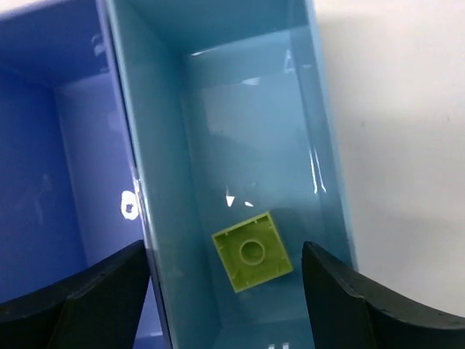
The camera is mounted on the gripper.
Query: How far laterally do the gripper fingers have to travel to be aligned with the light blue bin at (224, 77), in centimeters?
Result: 0.3 to the left
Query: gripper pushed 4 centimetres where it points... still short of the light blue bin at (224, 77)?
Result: Yes
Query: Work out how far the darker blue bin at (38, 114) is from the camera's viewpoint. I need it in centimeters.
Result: 19.6
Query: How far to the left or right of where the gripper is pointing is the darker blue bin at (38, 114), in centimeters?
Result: 11.0 to the left
